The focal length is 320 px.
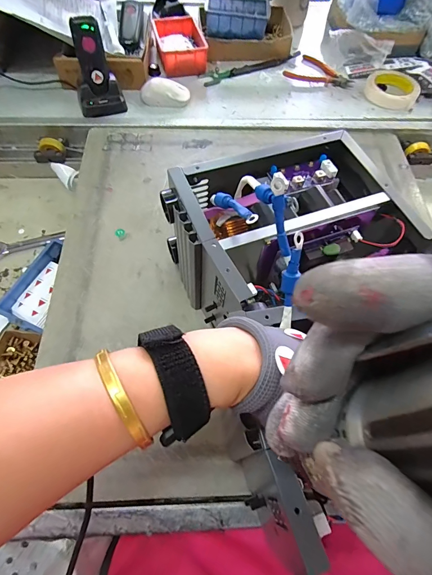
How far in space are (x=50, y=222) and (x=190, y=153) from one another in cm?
29.3

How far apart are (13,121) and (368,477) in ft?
2.67

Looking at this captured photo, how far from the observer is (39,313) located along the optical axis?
1.568 ft

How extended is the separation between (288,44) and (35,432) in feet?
2.88

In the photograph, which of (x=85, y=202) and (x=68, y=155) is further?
(x=68, y=155)

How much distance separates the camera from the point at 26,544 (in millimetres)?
474

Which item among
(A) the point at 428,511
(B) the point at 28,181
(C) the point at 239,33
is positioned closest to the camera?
(A) the point at 428,511

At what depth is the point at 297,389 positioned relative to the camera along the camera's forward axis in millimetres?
102

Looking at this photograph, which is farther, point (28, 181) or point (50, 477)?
point (28, 181)

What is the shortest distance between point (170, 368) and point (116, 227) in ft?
1.27

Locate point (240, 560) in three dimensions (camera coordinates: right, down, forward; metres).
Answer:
(0.031, 0.343, 0.403)

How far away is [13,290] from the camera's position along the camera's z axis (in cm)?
48.5

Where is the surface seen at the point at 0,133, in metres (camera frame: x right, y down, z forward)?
(-0.423, -0.304, 0.633)

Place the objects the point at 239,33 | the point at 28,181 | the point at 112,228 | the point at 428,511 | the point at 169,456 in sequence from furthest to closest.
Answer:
1. the point at 239,33
2. the point at 28,181
3. the point at 112,228
4. the point at 169,456
5. the point at 428,511

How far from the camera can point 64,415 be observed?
14.0 cm

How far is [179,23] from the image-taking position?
73.7cm

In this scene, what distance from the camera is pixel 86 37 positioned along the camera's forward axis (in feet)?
1.78

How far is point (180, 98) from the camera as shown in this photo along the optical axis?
0.62 metres

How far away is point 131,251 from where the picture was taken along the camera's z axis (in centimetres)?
48.6

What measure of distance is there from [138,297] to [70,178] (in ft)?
1.00

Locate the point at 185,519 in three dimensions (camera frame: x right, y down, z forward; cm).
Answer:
(-3.1, 23.4, 32.5)

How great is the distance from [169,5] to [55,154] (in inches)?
19.12
